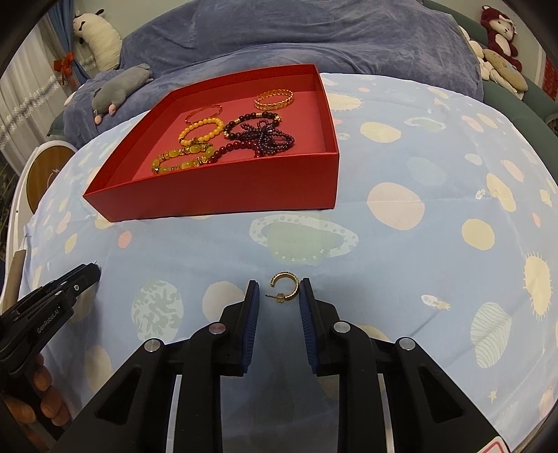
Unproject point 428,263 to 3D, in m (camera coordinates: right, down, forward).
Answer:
(0.099, 0.019, 0.119)

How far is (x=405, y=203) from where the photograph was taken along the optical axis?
147mm

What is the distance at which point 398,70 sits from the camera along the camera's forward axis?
1.842ft

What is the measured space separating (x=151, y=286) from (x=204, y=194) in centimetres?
8.2

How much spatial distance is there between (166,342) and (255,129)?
8.19 inches

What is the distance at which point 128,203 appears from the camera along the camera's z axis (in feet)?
0.521

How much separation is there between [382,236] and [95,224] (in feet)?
1.000

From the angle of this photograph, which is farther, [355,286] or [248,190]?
[248,190]

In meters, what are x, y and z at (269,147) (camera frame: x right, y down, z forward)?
(-0.010, -0.084, 0.197)

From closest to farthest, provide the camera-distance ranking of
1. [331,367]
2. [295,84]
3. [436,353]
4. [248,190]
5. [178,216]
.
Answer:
[331,367] → [436,353] → [248,190] → [178,216] → [295,84]

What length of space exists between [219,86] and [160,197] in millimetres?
238

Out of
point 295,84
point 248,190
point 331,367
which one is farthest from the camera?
point 295,84

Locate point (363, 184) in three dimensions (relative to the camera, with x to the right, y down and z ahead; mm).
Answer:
(67, -41, 162)

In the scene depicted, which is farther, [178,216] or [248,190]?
[178,216]

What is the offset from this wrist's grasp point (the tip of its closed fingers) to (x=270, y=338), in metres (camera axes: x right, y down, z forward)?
(-0.007, 0.022, -0.016)

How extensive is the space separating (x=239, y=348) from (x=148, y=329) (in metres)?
0.098

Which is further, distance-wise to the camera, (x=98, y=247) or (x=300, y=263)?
(x=98, y=247)

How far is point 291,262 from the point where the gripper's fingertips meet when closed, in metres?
0.021

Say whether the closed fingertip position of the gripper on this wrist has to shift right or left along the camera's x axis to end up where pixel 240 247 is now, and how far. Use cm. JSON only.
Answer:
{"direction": "left", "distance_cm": 2.9}

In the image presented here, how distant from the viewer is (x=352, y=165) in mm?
176

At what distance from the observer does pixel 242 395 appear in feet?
0.314

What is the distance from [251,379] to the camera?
0.101m

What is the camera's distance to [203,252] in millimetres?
151

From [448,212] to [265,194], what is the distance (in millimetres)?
147

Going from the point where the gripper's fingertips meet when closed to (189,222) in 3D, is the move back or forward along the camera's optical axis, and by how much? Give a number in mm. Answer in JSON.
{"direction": "forward", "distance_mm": 37}

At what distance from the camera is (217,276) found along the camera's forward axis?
13.9 centimetres

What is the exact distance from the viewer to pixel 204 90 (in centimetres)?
27.7
